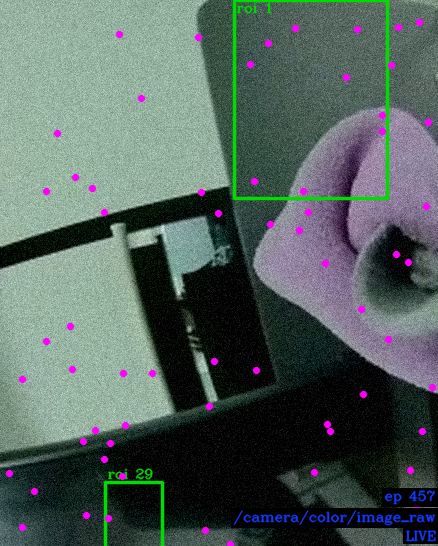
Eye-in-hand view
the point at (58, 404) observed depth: 0.54 metres
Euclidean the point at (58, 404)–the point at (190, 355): 0.26 metres
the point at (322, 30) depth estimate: 0.21 metres
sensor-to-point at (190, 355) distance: 0.52 metres
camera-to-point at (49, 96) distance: 0.50 metres
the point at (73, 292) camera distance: 0.53 metres
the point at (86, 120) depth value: 0.50 metres
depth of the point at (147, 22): 0.49 metres
